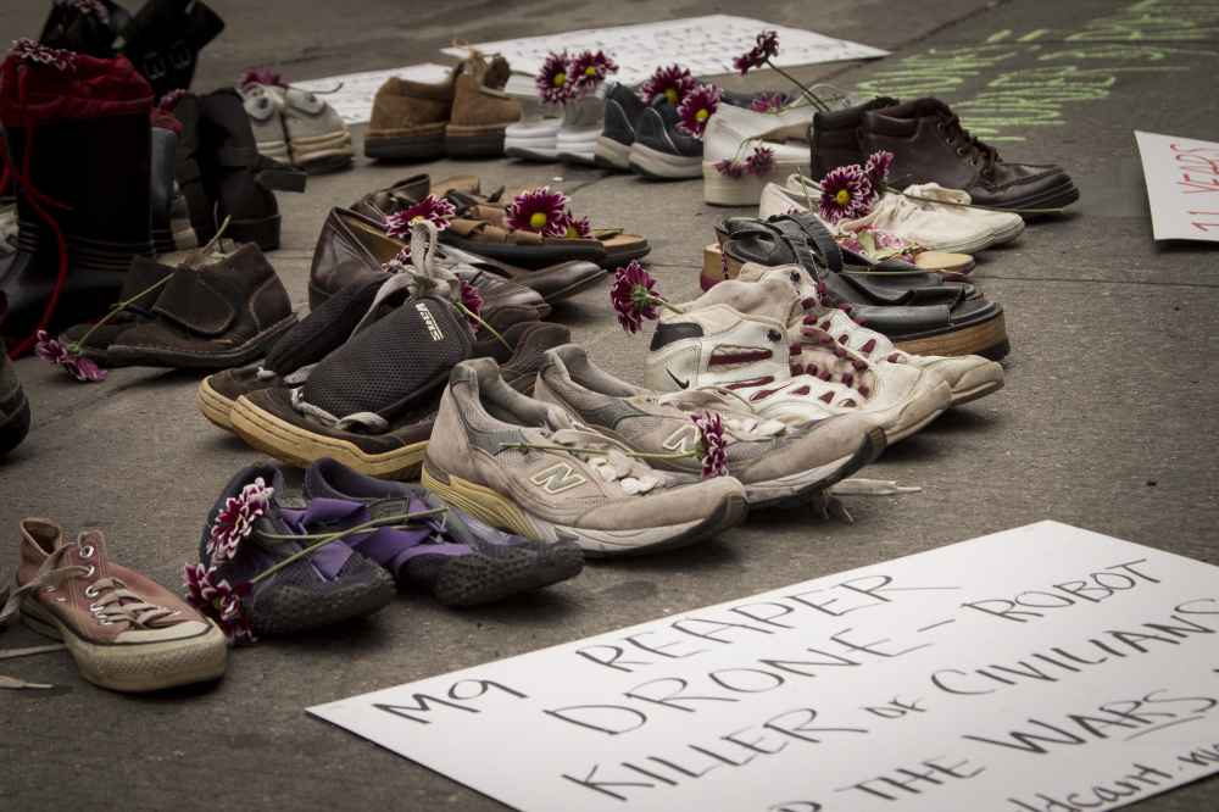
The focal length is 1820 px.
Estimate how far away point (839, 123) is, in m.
1.942
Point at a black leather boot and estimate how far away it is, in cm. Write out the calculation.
Location: (237, 172)
Edge pixels: (209, 94), (265, 250)
Size in the image = √((265 − 209)² + (250 − 94)²) = 166 px
Physical size ≈ 19.3 cm
Depth = focal length × physical size ÷ size in the image = 1820 × 19.3 ÷ 166 = 211.6 cm
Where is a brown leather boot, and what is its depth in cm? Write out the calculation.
Location: (959, 157)
Edge pixels: (864, 121), (1074, 201)
Size in the image = √((1074 − 864)² + (201 − 121)²) = 225 px
Physical size ≈ 24.0 cm
Depth = focal length × physical size ÷ size in the image = 1820 × 24.0 ÷ 225 = 194.1 cm
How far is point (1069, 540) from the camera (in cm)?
127.7
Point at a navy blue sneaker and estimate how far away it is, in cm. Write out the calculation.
Location: (451, 540)
Edge pixels: (305, 477), (573, 577)
Size in the image = √((573 − 305)² + (577 − 477)²) = 286 px
Physical size ≈ 19.7 cm
Depth = focal length × physical size ÷ size in the image = 1820 × 19.7 ÷ 286 = 125.4 cm
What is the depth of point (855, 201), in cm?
180.4
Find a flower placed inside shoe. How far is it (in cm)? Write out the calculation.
Location: (220, 602)
Edge pixels: (187, 565), (251, 641)
Size in the image = √((251 − 187)² + (641 − 565)²) = 99 px
Physical size ≈ 6.8 cm
Depth = focal length × physical size ÷ size in the image = 1820 × 6.8 ÷ 99 = 125.0 cm
